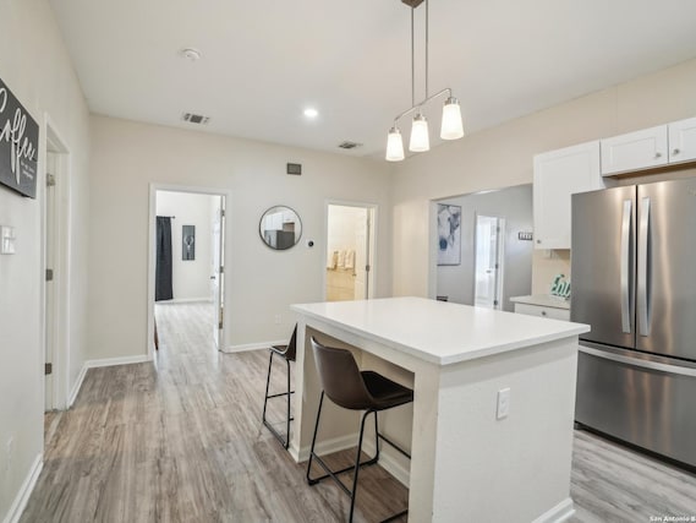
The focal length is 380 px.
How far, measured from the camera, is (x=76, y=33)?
2617 mm

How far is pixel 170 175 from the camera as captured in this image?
4444 mm

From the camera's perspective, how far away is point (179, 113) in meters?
4.00

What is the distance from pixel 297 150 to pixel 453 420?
14.7 ft

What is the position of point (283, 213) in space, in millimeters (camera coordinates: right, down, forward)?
(-859, -637, 5103)

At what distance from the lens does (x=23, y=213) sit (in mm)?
1908

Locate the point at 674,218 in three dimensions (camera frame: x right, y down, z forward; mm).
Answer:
(1928, -253, 2158)

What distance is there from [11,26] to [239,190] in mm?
3112

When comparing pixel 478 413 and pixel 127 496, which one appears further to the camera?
pixel 127 496

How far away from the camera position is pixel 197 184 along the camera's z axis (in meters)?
4.57

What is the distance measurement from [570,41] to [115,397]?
14.4ft

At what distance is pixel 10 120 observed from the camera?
1.64m

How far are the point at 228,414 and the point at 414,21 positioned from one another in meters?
3.04

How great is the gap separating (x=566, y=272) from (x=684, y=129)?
4.66ft

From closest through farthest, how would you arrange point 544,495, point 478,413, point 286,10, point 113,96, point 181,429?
point 478,413 < point 544,495 < point 286,10 < point 181,429 < point 113,96

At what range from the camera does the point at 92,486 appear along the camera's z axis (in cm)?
205

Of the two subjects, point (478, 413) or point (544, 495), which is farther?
point (544, 495)

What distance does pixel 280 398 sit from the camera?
3.26 metres

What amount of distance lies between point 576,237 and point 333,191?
345 centimetres

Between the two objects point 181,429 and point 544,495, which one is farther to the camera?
point 181,429

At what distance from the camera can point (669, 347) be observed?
2.18 metres

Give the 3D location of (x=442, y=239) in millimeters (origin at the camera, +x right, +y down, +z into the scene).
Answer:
(1556, -362, 6175)

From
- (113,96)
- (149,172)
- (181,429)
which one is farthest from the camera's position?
(149,172)
